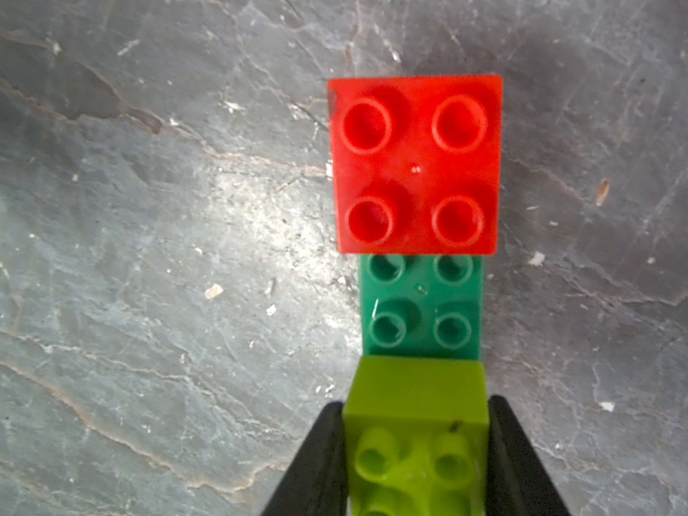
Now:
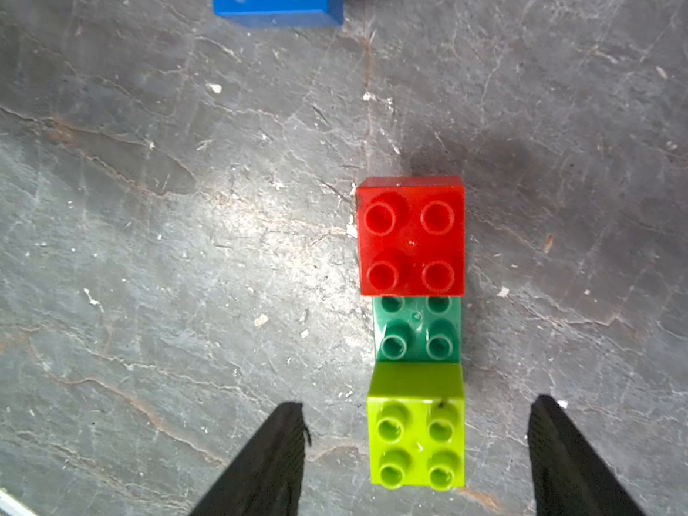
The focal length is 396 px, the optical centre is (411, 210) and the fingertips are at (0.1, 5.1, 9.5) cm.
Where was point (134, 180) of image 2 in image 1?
[36, 98]
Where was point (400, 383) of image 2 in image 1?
[395, 390]
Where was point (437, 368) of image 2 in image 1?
[449, 369]
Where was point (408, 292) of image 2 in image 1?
[410, 247]
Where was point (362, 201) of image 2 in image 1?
[338, 100]
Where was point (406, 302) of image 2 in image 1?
[406, 267]
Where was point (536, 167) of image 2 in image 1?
[592, 82]
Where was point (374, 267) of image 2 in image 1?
[357, 206]
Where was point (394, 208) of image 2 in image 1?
[389, 108]
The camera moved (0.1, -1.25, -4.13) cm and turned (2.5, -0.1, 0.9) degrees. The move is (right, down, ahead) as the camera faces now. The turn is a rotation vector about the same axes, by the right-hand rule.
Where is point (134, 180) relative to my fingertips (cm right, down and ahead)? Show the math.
Match in image 1: (36, 98)
Lens distortion: small
With the camera's turn undone = (36, 98) rotated by (-2.5, 0.1, -0.9) degrees = (40, 122)
Disparity in x = 40 - 134 = -94 px
Pixels from centre = 40 - 411 = -371 px
Depth = (focal length * move right - pixels from centre * move ahead) / disparity = (396 * 0.1 - (-371) * (-4.13)) / (-94) = (39.6 - 1532.23) / (-94) = -1492.63 / (-94) = 15.9 cm
Right of the camera = (x - centre x) * depth / focal length = (134 - 411) * 15.9 / 396 = -11.1 cm
Down from the camera = (y - centre y) * depth / focal length = (180 - 210) * 15.9 / 396 = -1.2 cm
Offset = (right, down, depth) - fingertips = (-11.1, -1.2, 15.9) - (0.1, 5.1, 9.5) = (-11.2, -6.3, 6.4) cm
If I closed now, would that point be between the fingertips? no
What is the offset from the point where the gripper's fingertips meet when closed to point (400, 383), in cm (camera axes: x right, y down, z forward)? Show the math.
Match in image 1: (395, 390)
Lens distortion: small, but non-square pixels can throw off triangulation
Depth: about 13.3 cm
Right of the camera: about -0.4 cm
Down from the camera: about 5.4 cm
Offset = (right, down, depth) - fingertips = (-0.4, 5.4, 13.3) - (0.1, 5.1, 9.5) = (-0.5, 0.3, 3.8) cm
If I closed now, would that point be between the fingertips? no
